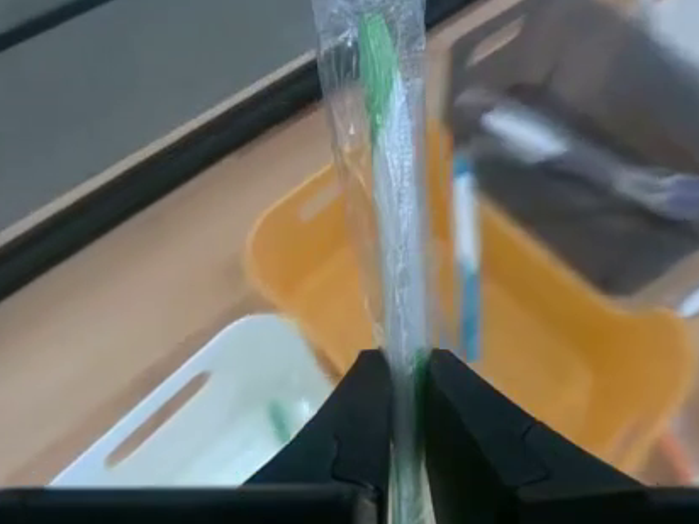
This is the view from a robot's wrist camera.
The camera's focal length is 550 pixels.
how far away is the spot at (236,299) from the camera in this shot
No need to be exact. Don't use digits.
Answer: Thirty-four centimetres
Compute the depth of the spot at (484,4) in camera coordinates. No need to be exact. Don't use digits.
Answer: Fifty centimetres
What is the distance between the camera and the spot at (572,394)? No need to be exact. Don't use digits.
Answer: Thirty-two centimetres
